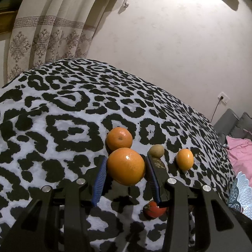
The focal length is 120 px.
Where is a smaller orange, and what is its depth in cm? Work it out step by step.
Position in the image: (119, 137)
Endpoints: (105, 142), (131, 135)
Apparent size = √((131 − 105)² + (142 − 135)²) = 27 px
Actual size ≈ 4.0 cm
Depth = focal length × actual size ÷ apparent size = 120 × 4.0 ÷ 27 = 17.8 cm
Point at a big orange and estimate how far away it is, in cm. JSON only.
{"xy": [126, 166], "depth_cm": 10.4}
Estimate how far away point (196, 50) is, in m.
0.818
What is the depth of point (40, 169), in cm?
11.3
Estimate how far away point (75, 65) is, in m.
0.320
